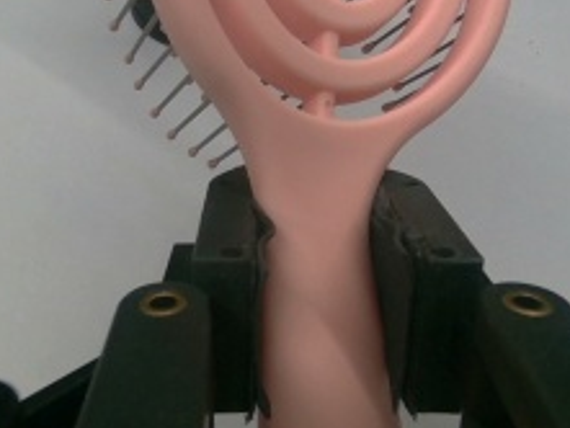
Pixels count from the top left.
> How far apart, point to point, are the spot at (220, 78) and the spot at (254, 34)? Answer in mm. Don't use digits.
nine millimetres
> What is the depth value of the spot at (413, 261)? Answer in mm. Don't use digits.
seventy-six millimetres
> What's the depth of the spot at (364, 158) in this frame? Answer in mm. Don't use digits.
ninety-one millimetres
